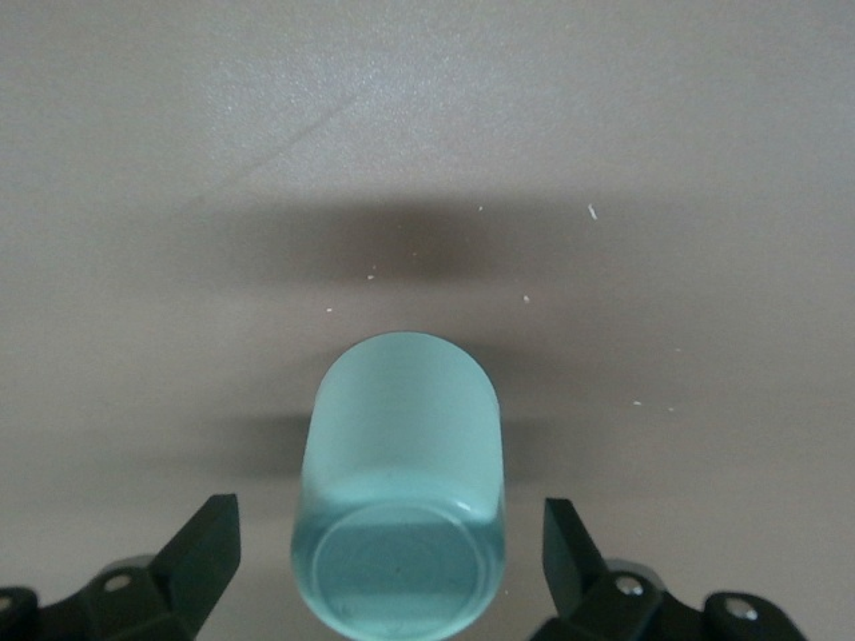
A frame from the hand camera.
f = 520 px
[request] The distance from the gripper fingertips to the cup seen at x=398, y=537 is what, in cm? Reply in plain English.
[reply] Distance is 4.1 cm.
